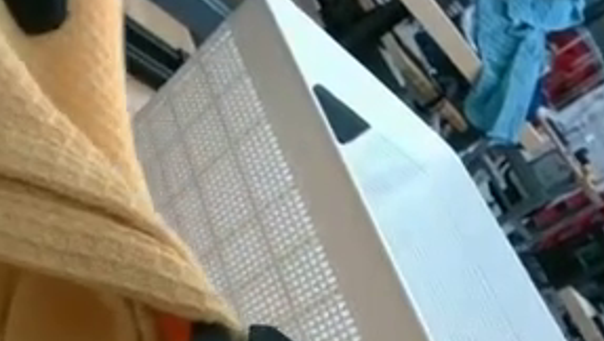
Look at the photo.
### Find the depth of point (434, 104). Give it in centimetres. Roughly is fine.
337

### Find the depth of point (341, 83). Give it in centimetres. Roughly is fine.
46

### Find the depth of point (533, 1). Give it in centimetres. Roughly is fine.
165

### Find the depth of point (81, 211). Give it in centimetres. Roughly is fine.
12

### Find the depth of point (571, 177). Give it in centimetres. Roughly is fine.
472

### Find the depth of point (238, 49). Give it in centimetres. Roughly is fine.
36

